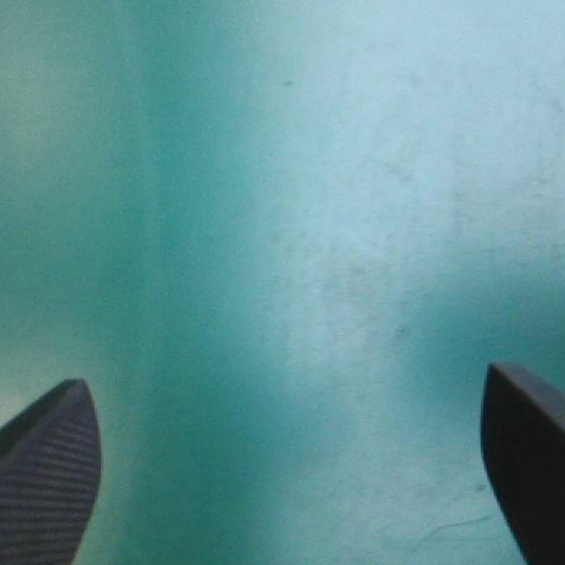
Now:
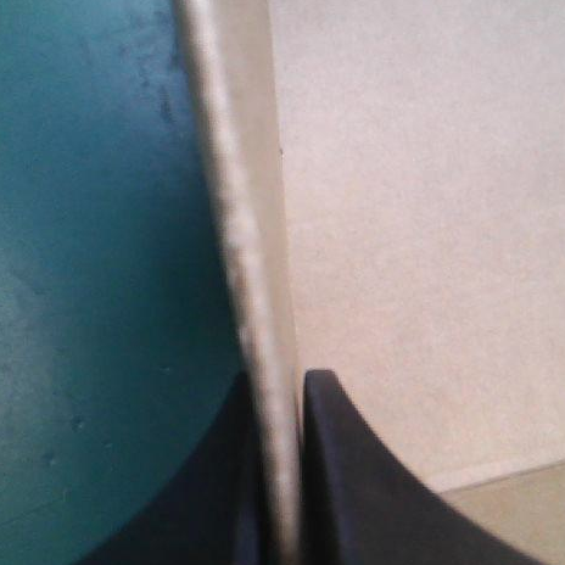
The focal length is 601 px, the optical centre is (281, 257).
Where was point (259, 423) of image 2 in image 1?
on the gripper
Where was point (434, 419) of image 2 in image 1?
out of view
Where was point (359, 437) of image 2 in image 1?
on the gripper
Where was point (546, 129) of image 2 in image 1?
out of view
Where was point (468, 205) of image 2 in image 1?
out of view
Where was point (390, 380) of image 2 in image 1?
out of view
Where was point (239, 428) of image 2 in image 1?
on the gripper
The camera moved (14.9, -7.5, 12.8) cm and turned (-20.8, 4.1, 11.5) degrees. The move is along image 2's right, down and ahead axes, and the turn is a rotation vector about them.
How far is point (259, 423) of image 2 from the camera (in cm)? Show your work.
Match in image 1: it moves with the camera, so can't triangulate
Depth by eye ≈ 9.4 cm
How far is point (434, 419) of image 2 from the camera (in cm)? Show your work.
Match in image 1: out of view, so can't triangulate
Depth by eye ≈ 18.9 cm
